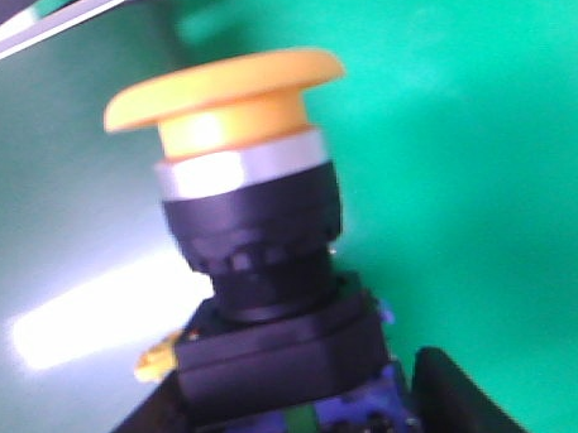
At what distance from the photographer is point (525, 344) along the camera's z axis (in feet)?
0.778

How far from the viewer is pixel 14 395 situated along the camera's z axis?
0.192m

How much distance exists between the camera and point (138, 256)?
185mm

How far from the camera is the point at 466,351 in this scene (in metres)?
0.240

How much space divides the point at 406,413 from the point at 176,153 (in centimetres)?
5.1

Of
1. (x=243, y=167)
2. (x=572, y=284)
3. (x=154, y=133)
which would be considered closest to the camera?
(x=243, y=167)

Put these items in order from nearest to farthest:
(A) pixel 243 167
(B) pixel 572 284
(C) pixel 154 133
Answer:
(A) pixel 243 167 < (C) pixel 154 133 < (B) pixel 572 284

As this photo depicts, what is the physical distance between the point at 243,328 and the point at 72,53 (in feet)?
0.415

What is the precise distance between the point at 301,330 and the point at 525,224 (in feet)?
0.563

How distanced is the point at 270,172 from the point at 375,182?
160 millimetres

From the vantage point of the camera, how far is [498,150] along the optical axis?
23.9cm

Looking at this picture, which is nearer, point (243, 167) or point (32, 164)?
point (243, 167)

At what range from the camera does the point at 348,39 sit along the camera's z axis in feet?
0.816

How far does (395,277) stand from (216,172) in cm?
16.5

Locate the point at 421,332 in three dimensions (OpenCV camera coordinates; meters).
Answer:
(0.052, 0.046, 0.243)

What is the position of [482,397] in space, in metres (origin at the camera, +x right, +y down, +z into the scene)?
(0.028, 0.027, 0.090)

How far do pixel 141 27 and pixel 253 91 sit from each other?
4.36 inches

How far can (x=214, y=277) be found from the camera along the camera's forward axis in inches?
3.84

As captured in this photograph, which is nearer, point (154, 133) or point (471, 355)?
point (154, 133)

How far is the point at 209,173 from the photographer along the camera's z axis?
0.299 feet

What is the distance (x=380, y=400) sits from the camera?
91 millimetres

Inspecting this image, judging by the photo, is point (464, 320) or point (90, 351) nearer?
point (90, 351)

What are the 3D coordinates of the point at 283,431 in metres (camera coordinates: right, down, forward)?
(-0.001, 0.032, 0.092)
